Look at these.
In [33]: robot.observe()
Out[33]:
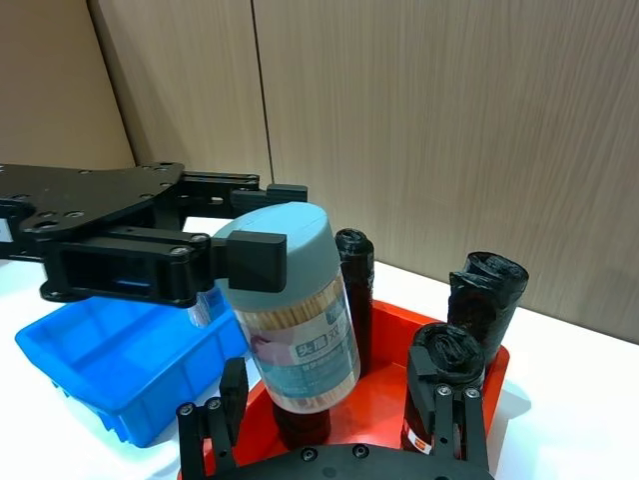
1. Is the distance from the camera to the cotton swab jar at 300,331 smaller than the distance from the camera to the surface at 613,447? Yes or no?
yes
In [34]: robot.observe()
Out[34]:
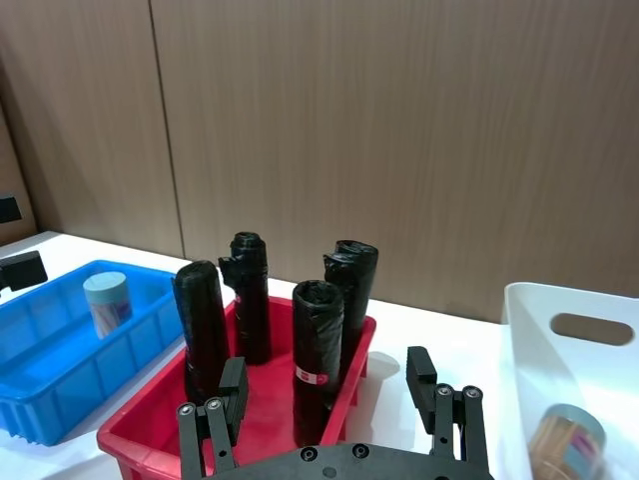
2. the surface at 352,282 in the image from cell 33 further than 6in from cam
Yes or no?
yes
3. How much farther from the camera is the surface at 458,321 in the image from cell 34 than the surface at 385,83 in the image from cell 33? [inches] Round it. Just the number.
4
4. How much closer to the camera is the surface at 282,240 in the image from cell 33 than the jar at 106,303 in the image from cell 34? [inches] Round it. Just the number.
14
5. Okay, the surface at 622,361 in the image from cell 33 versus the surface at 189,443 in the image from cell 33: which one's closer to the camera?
surface at 189,443 in the image from cell 33
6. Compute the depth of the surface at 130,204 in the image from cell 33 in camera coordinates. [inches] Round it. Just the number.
5
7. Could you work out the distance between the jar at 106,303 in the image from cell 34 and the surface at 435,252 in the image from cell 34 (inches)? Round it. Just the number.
17
